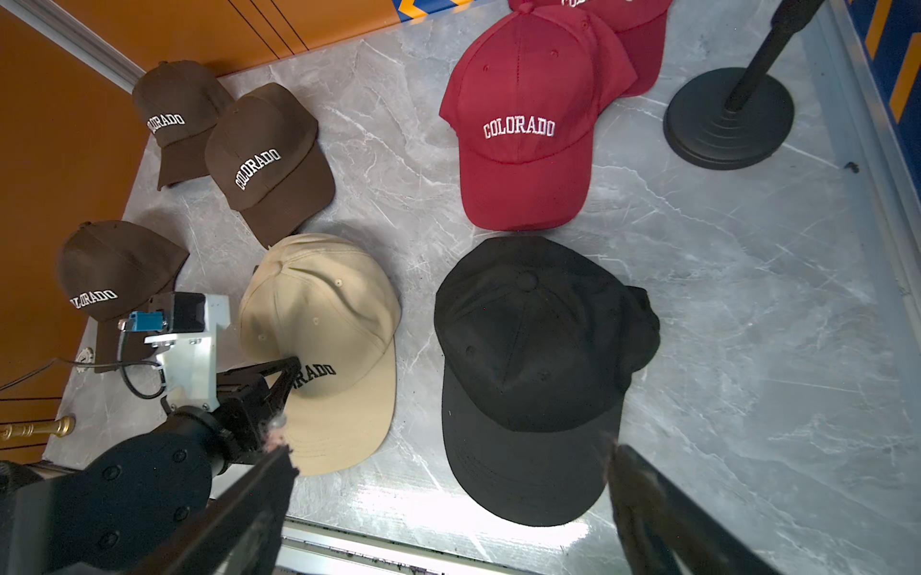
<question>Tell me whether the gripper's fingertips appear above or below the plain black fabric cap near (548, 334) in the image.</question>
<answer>below</answer>
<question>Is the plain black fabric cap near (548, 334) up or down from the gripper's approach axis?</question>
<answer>down</answer>
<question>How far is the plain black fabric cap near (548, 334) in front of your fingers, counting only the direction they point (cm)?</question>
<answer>approx. 14.5cm</answer>
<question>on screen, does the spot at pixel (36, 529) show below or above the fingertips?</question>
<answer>below</answer>
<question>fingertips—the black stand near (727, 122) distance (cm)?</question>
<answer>approx. 43.6cm</answer>
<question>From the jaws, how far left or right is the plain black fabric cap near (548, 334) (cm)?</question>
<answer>7.4cm right</answer>
